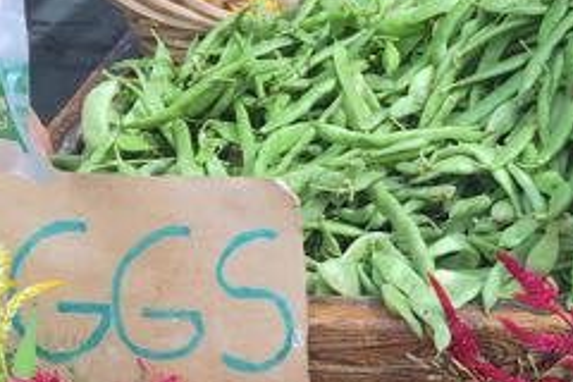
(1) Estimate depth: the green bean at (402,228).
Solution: ~1.47 m
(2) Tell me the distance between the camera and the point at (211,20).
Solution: ~1.67 m
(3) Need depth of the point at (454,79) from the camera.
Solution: ~1.60 m
